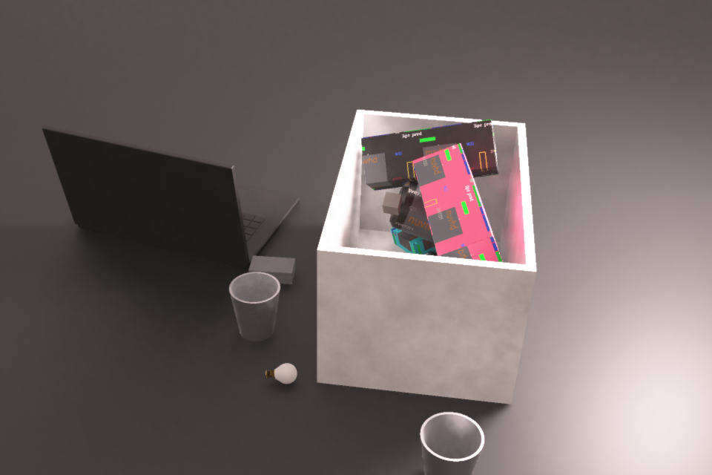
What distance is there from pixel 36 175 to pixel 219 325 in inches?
22.20

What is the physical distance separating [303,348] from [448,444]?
0.273 m

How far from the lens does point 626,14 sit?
92.09 inches

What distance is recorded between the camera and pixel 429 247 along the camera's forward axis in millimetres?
1285

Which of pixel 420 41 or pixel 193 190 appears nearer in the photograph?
pixel 193 190

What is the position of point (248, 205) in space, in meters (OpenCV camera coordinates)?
(-0.186, -0.055, 1.468)

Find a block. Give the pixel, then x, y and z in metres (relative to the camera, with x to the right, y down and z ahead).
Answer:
(391, 203), at (0.051, -0.048, 1.189)

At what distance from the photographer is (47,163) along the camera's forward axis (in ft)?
5.220

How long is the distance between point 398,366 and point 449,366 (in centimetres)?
6.7

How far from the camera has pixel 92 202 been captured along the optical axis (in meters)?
1.361

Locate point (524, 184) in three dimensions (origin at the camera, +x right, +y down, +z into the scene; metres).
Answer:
(0.230, -0.072, 1.150)

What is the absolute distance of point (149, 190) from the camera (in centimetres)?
129.1

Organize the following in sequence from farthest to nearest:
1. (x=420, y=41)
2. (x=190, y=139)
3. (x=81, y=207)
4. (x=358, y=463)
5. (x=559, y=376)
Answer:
1. (x=420, y=41)
2. (x=190, y=139)
3. (x=81, y=207)
4. (x=559, y=376)
5. (x=358, y=463)

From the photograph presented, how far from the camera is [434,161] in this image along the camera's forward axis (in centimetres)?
116.0

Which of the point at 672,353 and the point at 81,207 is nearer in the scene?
the point at 672,353

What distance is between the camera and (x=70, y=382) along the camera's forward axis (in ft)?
3.691

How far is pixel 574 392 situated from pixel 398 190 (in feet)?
1.438

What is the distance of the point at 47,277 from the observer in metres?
1.307
